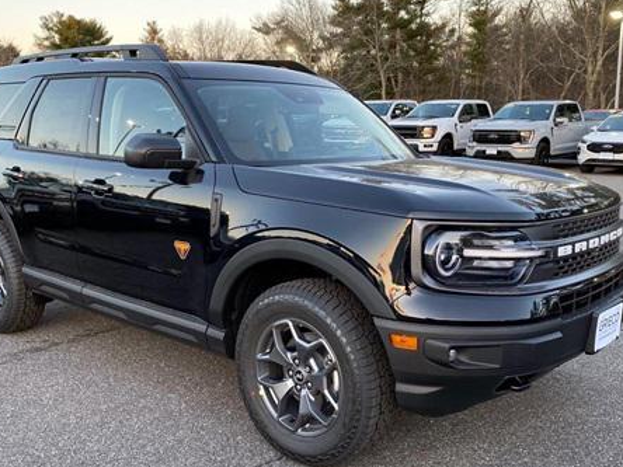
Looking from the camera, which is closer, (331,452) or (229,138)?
(331,452)

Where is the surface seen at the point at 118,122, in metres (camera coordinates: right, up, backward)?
(-1.10, 0.63, -3.77)

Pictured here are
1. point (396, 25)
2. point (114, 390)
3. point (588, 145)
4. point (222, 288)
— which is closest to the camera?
point (222, 288)

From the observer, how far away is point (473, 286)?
2.53 meters

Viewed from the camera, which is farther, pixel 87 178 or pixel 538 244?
pixel 87 178

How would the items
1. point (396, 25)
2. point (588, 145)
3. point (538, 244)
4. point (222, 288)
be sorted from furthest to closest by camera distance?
1. point (396, 25)
2. point (588, 145)
3. point (222, 288)
4. point (538, 244)

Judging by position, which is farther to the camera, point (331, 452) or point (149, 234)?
point (149, 234)

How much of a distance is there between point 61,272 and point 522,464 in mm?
2880

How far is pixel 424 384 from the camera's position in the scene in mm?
2532

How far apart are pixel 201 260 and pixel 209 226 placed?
0.18 metres

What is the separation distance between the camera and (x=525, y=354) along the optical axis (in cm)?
247

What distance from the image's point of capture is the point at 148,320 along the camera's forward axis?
11.5ft

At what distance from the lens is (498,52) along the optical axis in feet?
137

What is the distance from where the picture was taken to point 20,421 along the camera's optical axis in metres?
3.37

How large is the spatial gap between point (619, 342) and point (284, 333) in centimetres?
264

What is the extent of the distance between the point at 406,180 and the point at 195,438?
1586 mm

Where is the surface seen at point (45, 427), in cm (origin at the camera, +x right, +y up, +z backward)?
(-133, -97, -330)

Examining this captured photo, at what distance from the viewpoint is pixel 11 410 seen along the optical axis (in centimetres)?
350

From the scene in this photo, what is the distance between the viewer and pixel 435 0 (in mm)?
39933

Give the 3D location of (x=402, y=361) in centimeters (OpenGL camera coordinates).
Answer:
(35, -49, -252)

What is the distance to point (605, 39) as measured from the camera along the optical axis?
34523 millimetres

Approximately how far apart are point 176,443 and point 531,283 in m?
1.78

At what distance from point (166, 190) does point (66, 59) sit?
163cm
